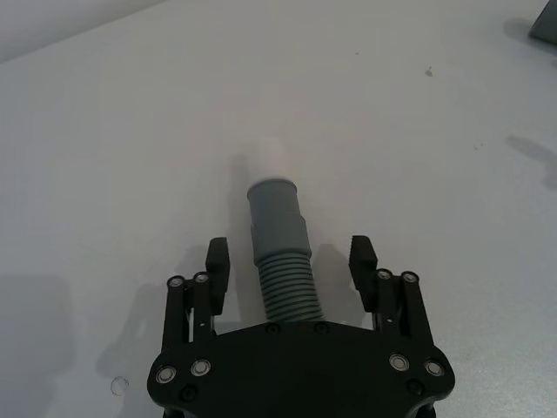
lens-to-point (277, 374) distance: 0.102 metres
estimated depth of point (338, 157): 0.210 metres
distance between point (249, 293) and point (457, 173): 0.141 metres
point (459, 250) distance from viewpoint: 0.184 metres
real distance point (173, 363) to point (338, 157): 0.148 metres
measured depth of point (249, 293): 0.182 metres
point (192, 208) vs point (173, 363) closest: point (173, 363)
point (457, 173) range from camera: 0.204 metres
